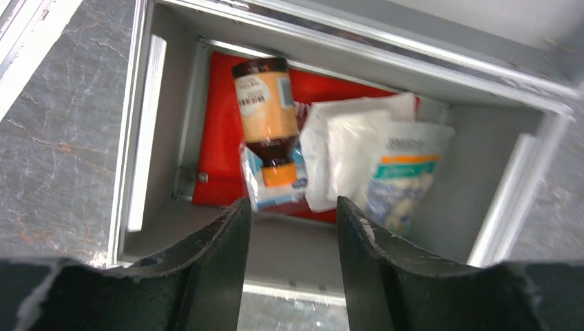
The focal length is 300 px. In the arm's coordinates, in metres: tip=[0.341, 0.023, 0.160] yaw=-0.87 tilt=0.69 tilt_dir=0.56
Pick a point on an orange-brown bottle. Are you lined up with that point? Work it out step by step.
Orange-brown bottle: pixel (260, 75)
Going straight down, the gripper lands at: (280, 167)
Error right in the image ≈ -0.014 m
Error up in the image ≈ 0.071 m
Image right, in the arm's axes = (cos(yaw), sin(yaw)) = (cos(-0.87), sin(-0.87)) = (0.645, -0.764)
Image up, in the arm's axes = (-sin(yaw), cos(yaw)) = (0.764, 0.645)
Move = error right · image right + error up · image up = -0.014 · (0.645, -0.764) + 0.071 · (0.764, 0.645) = (0.045, 0.056) m
Goal = tip + move = (0.341, 0.023) + (0.045, 0.056) = (0.386, 0.079) m
Distance to move = √(0.045² + 0.056²) = 0.072 m
Lined up (within 0.02 m)? 0.072 ≥ 0.02, so no
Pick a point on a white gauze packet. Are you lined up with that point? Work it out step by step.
White gauze packet: pixel (394, 107)
Going straight down, the gripper lands at: (280, 167)
Error right in the image ≈ 0.102 m
Error up in the image ≈ 0.047 m
Image right, in the arm's axes = (cos(yaw), sin(yaw)) = (cos(-0.87), sin(-0.87)) = (0.645, -0.764)
Image up, in the arm's axes = (-sin(yaw), cos(yaw)) = (0.764, 0.645)
Move = error right · image right + error up · image up = 0.102 · (0.645, -0.764) + 0.047 · (0.764, 0.645) = (0.102, -0.048) m
Goal = tip + move = (0.341, 0.023) + (0.102, -0.048) = (0.443, -0.025) m
Distance to move = √(0.102² + (-0.048)²) = 0.113 m
Lined up (within 0.02 m)? 0.113 ≥ 0.02, so no
